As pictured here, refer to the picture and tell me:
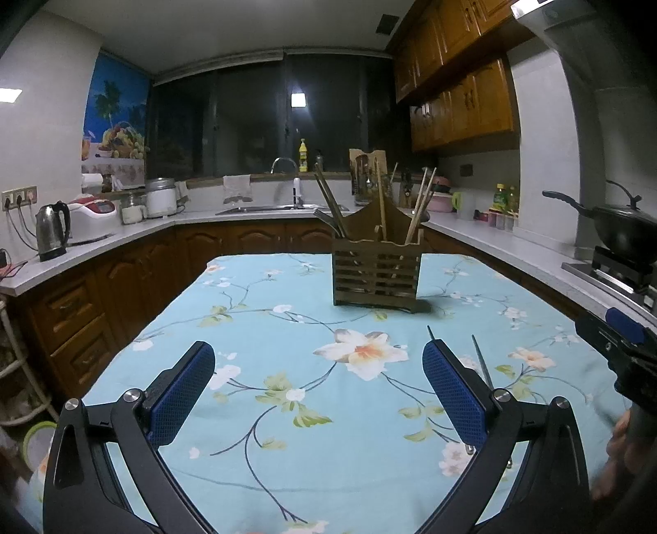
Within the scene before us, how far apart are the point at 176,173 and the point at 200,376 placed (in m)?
2.397

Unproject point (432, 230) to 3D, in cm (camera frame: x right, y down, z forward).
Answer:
(54.1, -18.5, 108.9)

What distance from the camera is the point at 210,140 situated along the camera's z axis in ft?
6.169

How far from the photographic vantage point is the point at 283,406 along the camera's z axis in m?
0.219

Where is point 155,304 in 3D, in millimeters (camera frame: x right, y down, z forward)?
(-879, 187, 1178)

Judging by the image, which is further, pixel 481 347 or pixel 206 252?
pixel 206 252

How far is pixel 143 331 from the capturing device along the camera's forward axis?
322 mm

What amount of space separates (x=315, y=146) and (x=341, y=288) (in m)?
1.799

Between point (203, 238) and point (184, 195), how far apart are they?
70.9 cm

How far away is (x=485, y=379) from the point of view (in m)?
0.228

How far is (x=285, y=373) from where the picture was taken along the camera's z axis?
268 mm

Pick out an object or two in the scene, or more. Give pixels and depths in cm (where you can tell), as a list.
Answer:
- kettle [51,230]
- sink [267,209]
- table [263,464]: 15.4 cm

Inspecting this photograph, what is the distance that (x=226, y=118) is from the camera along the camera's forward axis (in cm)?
183.0

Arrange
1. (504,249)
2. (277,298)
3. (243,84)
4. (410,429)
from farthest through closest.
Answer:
1. (243,84)
2. (504,249)
3. (277,298)
4. (410,429)

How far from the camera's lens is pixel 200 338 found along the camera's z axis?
324 millimetres

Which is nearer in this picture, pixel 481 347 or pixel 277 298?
pixel 481 347

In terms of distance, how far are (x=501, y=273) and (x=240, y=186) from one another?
5.892 ft

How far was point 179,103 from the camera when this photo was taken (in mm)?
1739
